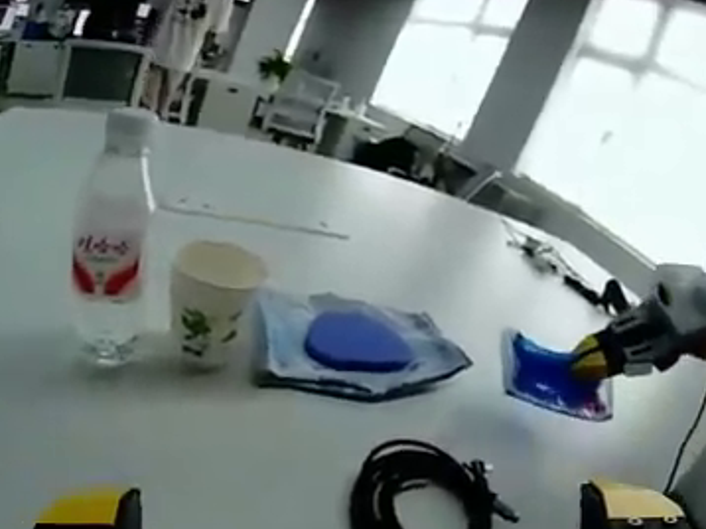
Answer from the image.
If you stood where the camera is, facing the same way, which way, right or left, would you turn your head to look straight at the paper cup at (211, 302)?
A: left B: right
A
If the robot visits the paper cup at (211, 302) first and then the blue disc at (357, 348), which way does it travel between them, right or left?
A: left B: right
B
